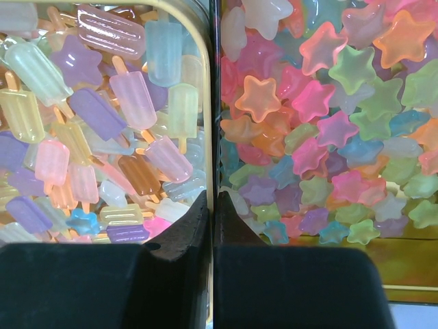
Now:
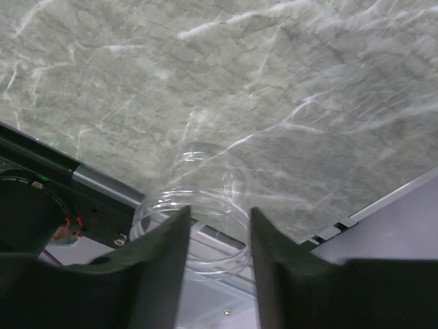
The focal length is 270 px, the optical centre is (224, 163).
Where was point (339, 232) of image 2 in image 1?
out of view
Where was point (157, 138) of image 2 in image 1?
out of view
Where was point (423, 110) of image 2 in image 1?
out of view
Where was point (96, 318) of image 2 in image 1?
on the gripper
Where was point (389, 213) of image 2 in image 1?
out of view
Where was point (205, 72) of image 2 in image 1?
out of view
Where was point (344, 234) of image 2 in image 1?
out of view
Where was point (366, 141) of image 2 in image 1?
out of view
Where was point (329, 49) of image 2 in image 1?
out of view
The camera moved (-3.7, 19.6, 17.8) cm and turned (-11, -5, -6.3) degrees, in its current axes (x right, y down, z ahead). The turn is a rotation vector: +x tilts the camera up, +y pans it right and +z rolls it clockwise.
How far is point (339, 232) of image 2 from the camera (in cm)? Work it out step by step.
Match in image 1: out of view, so can't triangulate
Estimated depth: about 27.3 cm
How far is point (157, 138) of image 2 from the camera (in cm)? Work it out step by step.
Match in image 1: out of view, so can't triangulate
Estimated depth: about 20.7 cm
